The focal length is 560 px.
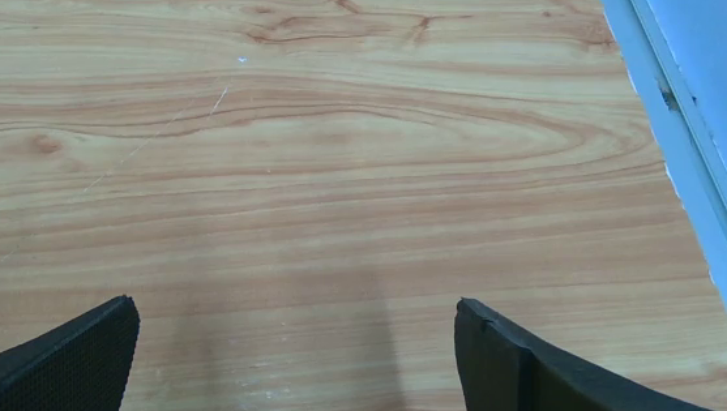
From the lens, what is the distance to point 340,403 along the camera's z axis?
0.182m

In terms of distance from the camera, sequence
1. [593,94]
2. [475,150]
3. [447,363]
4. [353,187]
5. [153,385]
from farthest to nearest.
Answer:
[593,94]
[475,150]
[353,187]
[447,363]
[153,385]

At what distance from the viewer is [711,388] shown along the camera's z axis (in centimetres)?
22.2

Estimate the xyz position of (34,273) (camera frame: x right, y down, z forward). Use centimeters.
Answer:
(-10.7, 2.2, 17.3)

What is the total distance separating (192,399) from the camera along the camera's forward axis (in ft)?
0.557

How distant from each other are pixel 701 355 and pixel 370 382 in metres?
0.137

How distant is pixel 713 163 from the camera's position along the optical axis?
329mm

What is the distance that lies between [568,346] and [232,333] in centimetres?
12.4

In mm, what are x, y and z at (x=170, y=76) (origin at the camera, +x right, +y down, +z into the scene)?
(-76, -51, 219)

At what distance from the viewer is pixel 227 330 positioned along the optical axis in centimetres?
18.2

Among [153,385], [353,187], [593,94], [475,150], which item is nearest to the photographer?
[153,385]

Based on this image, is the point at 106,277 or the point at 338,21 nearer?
the point at 106,277

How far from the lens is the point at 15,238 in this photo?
17.7 cm

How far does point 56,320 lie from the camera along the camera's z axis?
0.555 ft

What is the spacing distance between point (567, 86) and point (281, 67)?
134 mm

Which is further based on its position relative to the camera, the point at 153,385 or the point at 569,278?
the point at 569,278

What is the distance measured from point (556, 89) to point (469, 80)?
0.044 m

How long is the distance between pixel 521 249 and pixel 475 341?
0.335 feet

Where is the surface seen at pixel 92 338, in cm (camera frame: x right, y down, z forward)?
(-5.8, 2.8, 11.4)

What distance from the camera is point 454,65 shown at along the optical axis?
0.261 m

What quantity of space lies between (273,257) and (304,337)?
3.0 centimetres

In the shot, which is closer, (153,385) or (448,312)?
(153,385)

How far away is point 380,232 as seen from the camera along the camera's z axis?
8.41 inches
